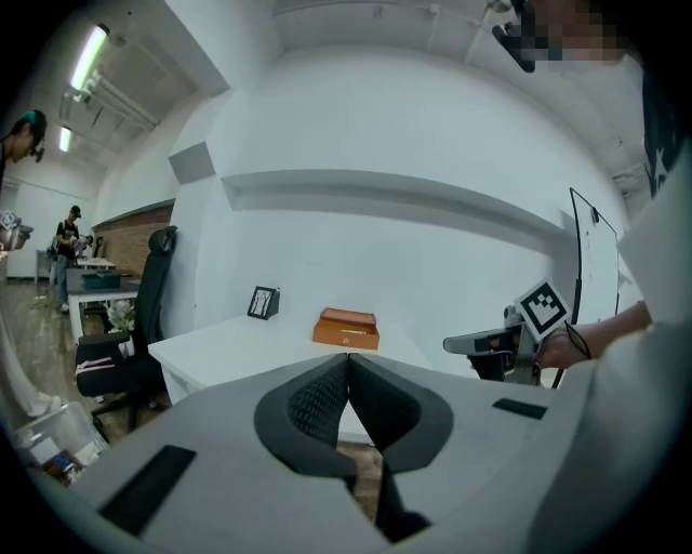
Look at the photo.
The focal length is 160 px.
> Quick one: depth of the point at (317, 192) in mm?
Its depth is about 963 mm.
> depth check: the point at (236, 201) vs the point at (376, 396), which is farther
I think the point at (236, 201).
> How far back from the lens is the point at (383, 182) in mm?
The point at (383, 182) sits about 838 mm away.
> Is the point at (388, 173) farther from the camera than the point at (415, 359), or is it the other way around?
The point at (388, 173) lies farther out.
> What distance separates the point at (331, 155) from the camera in mm?
It's 774 mm away.
